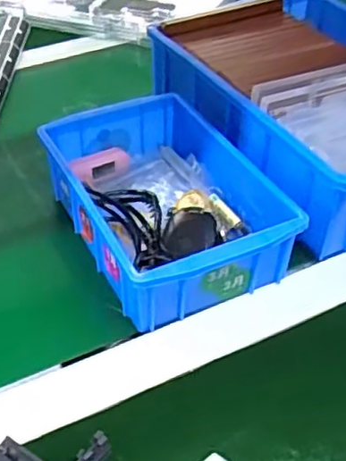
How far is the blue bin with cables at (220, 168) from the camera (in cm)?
48.6
